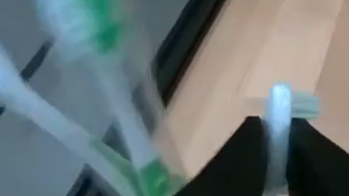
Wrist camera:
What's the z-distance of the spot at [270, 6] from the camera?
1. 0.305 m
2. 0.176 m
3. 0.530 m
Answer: 1
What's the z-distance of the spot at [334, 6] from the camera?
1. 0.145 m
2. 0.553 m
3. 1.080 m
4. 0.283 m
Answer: 4
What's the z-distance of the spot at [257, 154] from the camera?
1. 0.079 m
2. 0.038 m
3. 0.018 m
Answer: 1
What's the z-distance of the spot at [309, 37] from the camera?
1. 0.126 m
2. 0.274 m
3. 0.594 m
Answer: 2
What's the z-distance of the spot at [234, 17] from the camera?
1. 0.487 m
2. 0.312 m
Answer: 2
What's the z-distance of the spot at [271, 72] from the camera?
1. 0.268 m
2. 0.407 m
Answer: 1
